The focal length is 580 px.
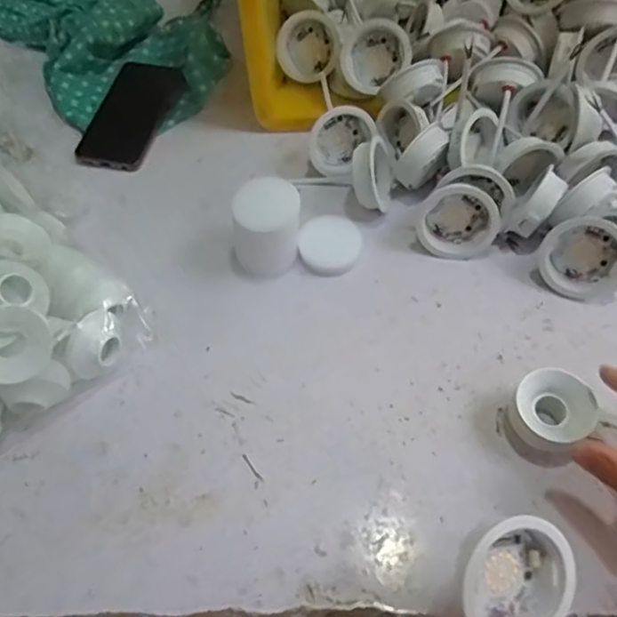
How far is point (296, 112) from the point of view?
64.4 centimetres

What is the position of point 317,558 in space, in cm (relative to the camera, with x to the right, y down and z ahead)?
(0.7, 17.6, 41.1)

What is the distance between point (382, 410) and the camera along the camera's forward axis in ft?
1.54

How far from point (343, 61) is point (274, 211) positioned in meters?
0.22

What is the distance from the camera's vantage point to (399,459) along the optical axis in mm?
446

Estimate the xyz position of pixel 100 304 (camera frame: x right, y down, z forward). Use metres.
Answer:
(-0.168, -0.003, 0.472)

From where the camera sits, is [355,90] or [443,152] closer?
[443,152]

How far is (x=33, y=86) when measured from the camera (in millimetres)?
699

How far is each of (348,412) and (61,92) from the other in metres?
0.50

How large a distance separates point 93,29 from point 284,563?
2.042 feet

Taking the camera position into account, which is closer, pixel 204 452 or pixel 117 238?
pixel 204 452

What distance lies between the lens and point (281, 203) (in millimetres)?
514

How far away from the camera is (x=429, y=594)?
401mm

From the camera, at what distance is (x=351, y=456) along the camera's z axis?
1.480 feet

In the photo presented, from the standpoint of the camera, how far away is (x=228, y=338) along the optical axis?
0.51 m

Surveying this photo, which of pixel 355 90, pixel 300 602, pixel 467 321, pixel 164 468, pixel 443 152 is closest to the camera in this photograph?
pixel 300 602

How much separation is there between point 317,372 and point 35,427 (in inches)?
9.21

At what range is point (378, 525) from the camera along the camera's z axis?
0.42 m

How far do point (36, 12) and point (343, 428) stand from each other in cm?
70.7

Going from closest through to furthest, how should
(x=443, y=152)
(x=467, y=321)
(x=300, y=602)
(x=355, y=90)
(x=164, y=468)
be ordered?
(x=300, y=602) < (x=164, y=468) < (x=467, y=321) < (x=443, y=152) < (x=355, y=90)

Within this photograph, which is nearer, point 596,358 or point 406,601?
point 406,601

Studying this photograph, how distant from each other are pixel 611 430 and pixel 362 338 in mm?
208

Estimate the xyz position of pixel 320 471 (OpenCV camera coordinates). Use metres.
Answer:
(0.009, 0.124, 0.446)
